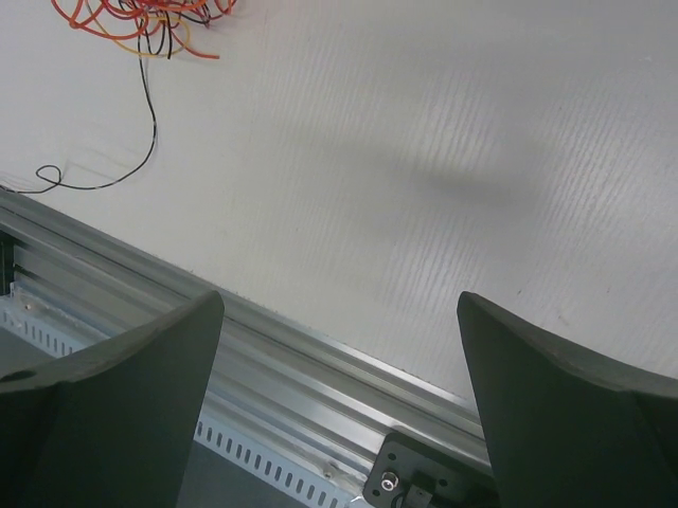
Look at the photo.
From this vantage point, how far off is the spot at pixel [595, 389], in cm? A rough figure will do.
about 7 cm
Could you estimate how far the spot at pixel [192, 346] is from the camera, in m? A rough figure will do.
about 0.12 m
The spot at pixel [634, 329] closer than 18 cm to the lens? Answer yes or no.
no
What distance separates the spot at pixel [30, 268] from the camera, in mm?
about 418 mm
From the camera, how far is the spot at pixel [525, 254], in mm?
about 243 mm
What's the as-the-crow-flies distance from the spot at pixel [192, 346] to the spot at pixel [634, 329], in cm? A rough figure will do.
about 24 cm
